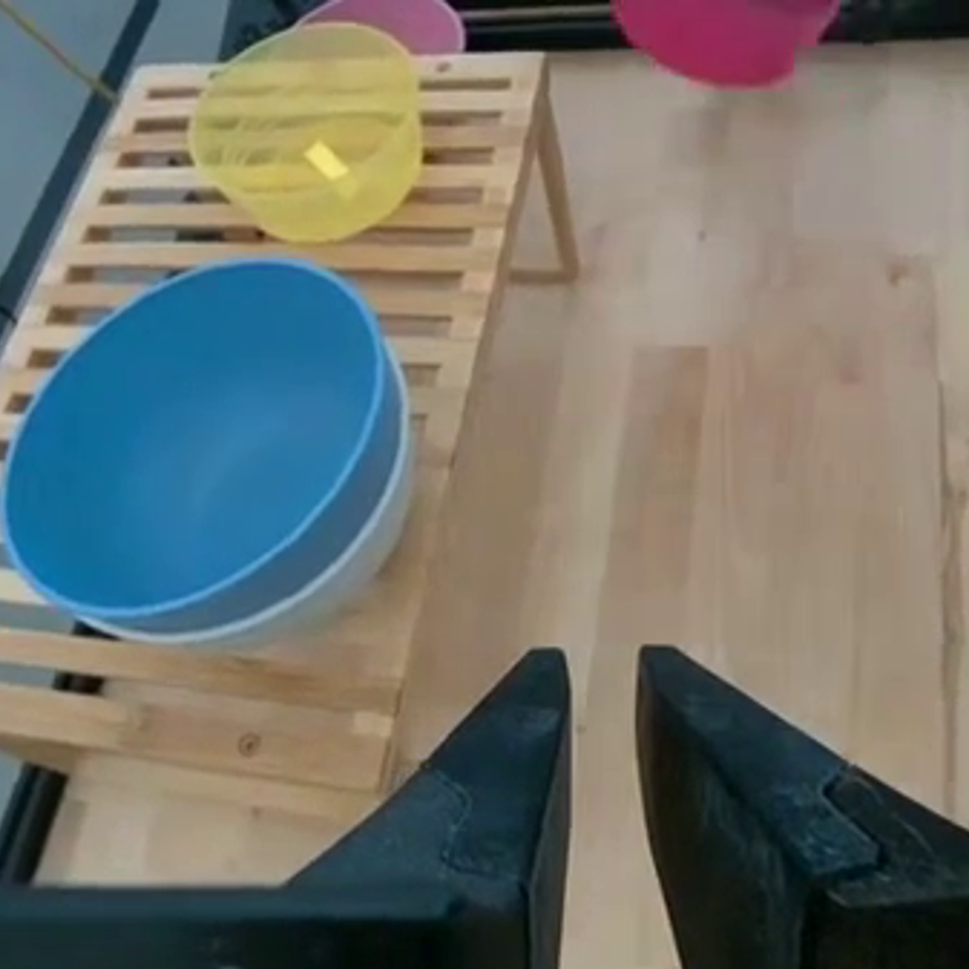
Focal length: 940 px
- the blue bowl at 196,441 est. width: 14.6 centimeters
- the yellow bowl at 309,127/the blue bowl at 196,441 closer to camera: the blue bowl
